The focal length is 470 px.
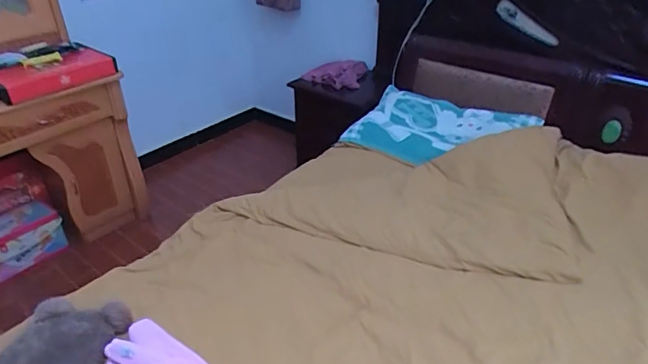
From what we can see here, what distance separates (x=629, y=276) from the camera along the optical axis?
45.75 inches

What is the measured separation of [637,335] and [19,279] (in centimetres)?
203.0

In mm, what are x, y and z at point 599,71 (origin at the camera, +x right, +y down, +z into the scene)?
(905, -362, 1554)

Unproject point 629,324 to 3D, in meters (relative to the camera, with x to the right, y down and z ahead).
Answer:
(0.682, 0.317, 1.054)

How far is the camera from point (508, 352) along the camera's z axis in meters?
1.02

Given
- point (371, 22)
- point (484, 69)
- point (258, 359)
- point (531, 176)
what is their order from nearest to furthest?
1. point (258, 359)
2. point (531, 176)
3. point (484, 69)
4. point (371, 22)

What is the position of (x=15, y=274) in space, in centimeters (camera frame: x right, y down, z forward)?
(-119.6, 35.9, 183.4)

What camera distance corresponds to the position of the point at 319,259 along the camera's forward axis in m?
1.33

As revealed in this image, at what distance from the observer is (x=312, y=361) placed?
1.08m

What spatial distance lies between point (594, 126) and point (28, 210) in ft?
7.18

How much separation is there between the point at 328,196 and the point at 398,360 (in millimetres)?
592

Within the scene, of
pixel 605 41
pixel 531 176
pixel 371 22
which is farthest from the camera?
pixel 371 22

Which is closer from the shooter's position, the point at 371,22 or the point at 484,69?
the point at 484,69

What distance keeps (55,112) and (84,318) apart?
0.89 meters

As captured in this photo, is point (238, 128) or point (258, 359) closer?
point (258, 359)

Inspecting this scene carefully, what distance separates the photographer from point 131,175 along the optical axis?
6.996ft

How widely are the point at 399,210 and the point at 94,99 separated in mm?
1217

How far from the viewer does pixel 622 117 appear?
5.094 feet

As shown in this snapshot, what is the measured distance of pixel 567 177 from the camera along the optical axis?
55.90 inches

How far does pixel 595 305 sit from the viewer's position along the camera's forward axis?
1110 mm

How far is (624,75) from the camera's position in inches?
58.48

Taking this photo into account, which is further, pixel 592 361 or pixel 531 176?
pixel 531 176

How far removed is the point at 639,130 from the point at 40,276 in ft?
7.35
